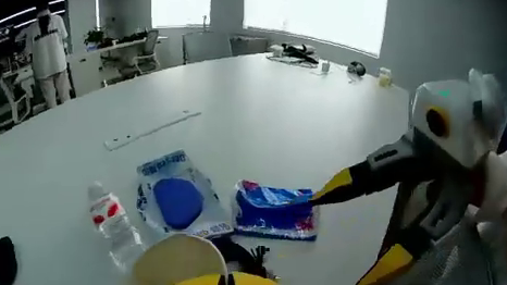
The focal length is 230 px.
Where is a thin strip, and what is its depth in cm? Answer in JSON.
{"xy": [150, 128], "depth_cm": 58.5}
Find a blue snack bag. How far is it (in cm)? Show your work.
Location: (275, 209)
Edges: (232, 206), (316, 214)
Size in pixels = √((316 - 232)² + (214 - 206)²) = 84 px
Physical size ≈ 13.5 cm
Depth = focal length × physical size / size in pixels = 230 × 13.5 / 84 = 37.0 cm
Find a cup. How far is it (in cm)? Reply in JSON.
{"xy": [169, 267], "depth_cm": 13.0}
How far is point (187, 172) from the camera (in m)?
0.42
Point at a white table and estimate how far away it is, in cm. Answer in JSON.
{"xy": [286, 120], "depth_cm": 64.8}
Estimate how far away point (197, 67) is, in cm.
115.8
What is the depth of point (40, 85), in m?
1.84
